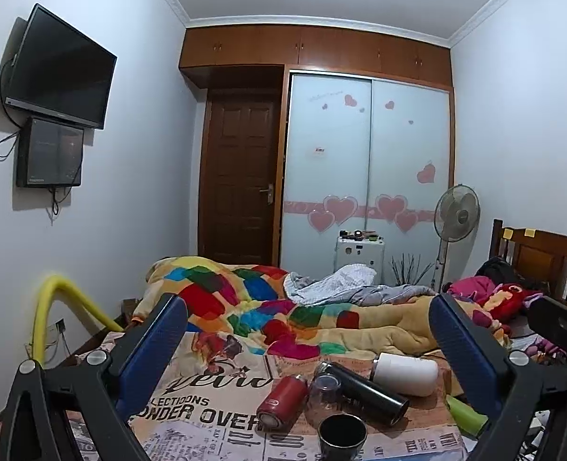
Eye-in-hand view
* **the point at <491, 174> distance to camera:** 1.65 m
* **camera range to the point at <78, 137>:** 1.12 m
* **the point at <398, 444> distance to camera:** 0.38 m
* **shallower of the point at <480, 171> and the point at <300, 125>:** the point at <480, 171>
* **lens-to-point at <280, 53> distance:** 2.17 m
